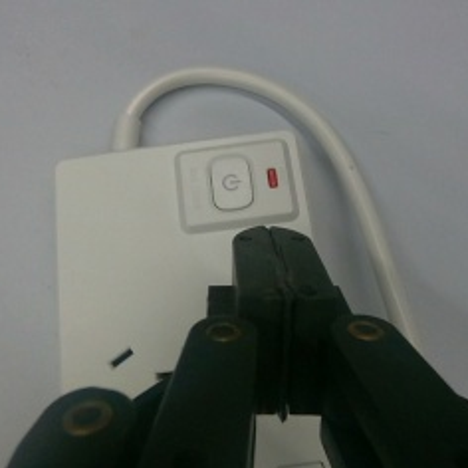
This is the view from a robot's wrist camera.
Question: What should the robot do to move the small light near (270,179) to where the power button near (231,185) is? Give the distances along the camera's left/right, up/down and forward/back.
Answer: Left 1.3 cm, then down 0.2 cm, then back 0.0 cm.

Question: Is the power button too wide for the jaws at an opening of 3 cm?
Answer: No.

